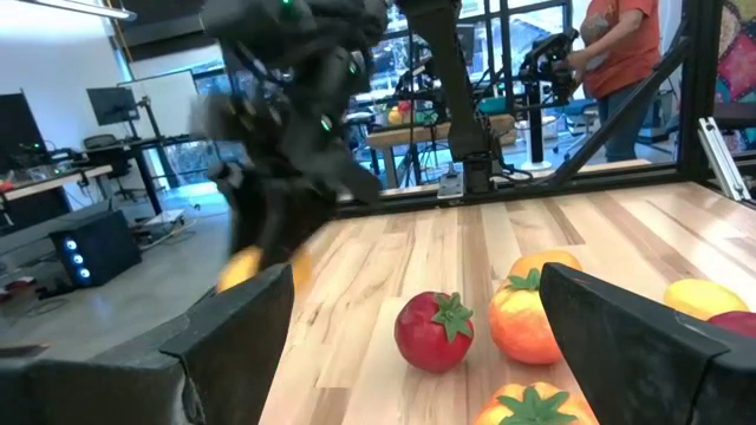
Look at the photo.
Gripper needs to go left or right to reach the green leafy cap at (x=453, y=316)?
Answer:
Right.
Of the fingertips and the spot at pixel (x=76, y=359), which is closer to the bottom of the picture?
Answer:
The spot at pixel (x=76, y=359).
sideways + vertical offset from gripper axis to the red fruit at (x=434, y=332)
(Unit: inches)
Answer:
Right: 1.3in; down: 5.5in.
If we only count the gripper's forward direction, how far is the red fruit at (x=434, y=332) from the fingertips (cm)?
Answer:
16.4cm.
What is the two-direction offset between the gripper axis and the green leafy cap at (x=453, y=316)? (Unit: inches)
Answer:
Right: 1.9in; down: 5.3in.
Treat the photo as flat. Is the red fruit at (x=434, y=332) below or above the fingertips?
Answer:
Below.
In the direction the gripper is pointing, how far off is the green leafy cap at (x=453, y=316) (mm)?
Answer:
177mm.
